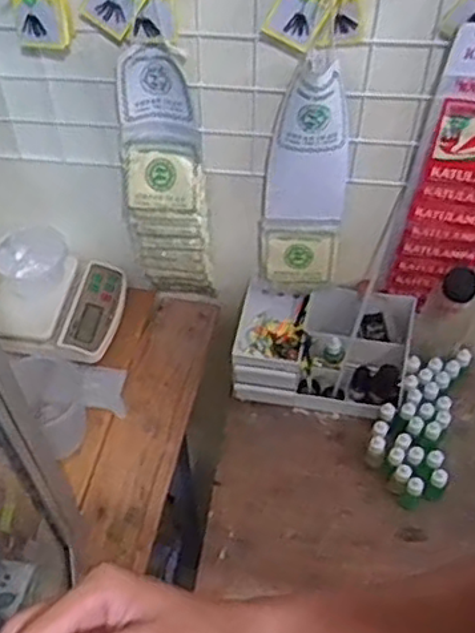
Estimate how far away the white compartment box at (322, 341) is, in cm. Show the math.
Edge pixels: (235, 333), (407, 358)
True size: about 23.9 cm
Apparent size = sqrt((407 - 235)^2 + (358 - 333)^2) = 174 px
Focal length: about 770 px
Depth = focal length * true size / apparent size = 770 * 23.9 / 174 = 105.8 cm
